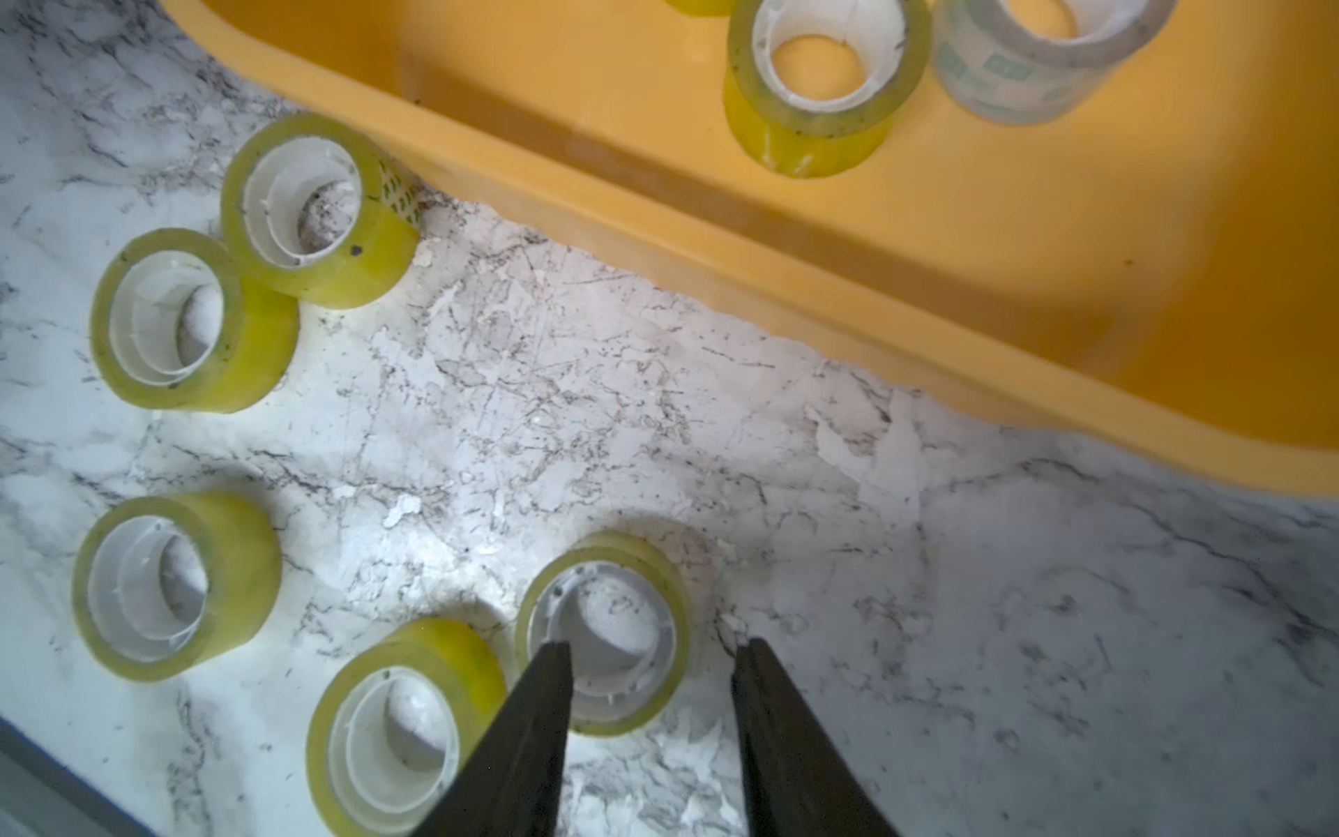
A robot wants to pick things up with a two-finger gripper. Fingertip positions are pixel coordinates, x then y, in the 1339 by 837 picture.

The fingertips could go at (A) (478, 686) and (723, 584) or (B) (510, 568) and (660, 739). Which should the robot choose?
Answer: B

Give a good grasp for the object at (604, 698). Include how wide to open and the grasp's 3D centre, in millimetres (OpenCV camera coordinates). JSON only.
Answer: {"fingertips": [[510, 555], [721, 690]], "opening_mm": 66, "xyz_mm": [-12, 53, 127]}

